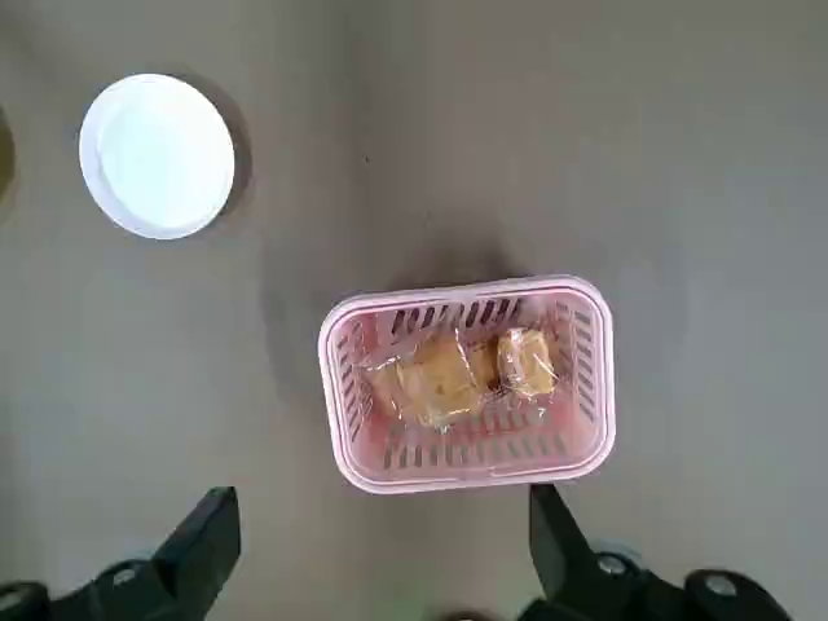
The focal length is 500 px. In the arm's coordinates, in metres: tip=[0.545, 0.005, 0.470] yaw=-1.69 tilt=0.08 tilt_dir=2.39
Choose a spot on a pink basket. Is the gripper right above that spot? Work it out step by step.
Pink basket: at (512, 446)
Where the gripper would land: (428, 288)
Offset right in the image ~ 0.086 m
Offset up in the image ~ -0.142 m
Image right, in the arm's axes = (cos(yaw), sin(yaw)) = (cos(-1.69), sin(-1.69)) = (-0.119, -0.993)
Image up, in the arm's axes = (-sin(yaw), cos(yaw)) = (0.993, -0.119)
Move = offset right * image right + offset up * image up = 0.086 * (-0.119, -0.993) + (-0.142) * (0.993, -0.119) = (-0.151, -0.068) m
New position = tip + move = (0.545, 0.005) + (-0.151, -0.068) = (0.394, -0.063) m
Distance to move = sqrt((-0.151)**2 + (-0.068)**2) = 0.166 m
Lined up (within 0.02 m)? 0.166 >= 0.02, so no
